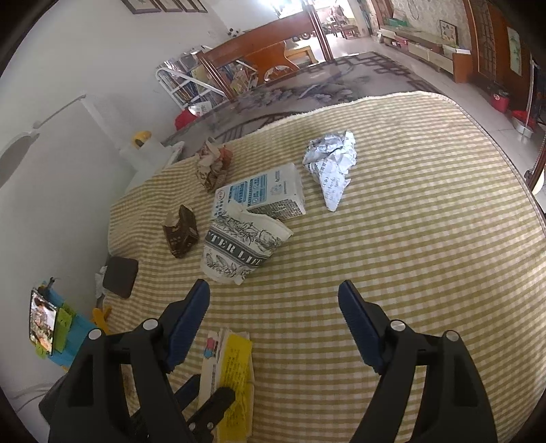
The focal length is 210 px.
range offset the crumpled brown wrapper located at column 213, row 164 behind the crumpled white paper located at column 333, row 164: 103 mm
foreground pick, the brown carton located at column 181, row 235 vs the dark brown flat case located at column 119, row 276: the brown carton
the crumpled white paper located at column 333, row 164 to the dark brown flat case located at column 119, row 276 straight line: 451 mm
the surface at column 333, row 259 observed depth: 197 mm
